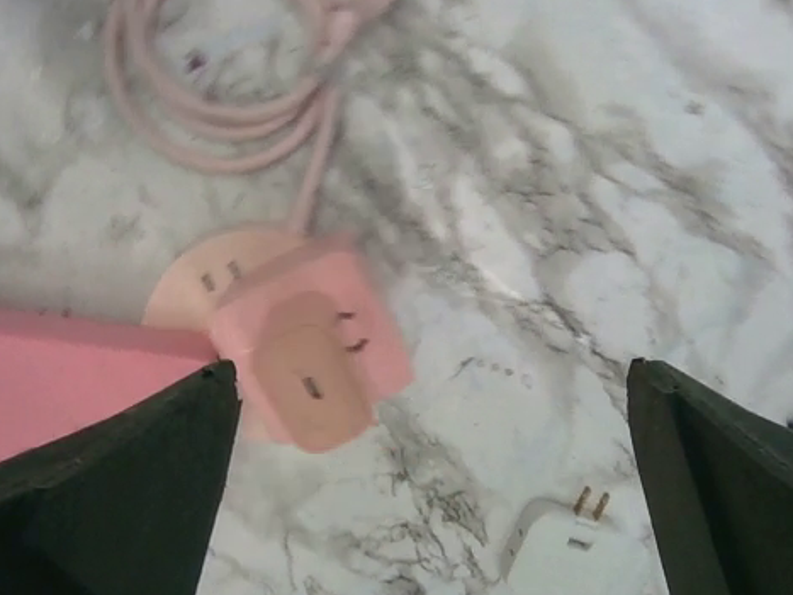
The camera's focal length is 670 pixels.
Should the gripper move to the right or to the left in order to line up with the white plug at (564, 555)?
right
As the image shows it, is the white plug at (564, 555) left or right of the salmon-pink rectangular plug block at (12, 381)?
right
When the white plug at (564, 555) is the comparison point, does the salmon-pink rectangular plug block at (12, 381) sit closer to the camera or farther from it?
closer
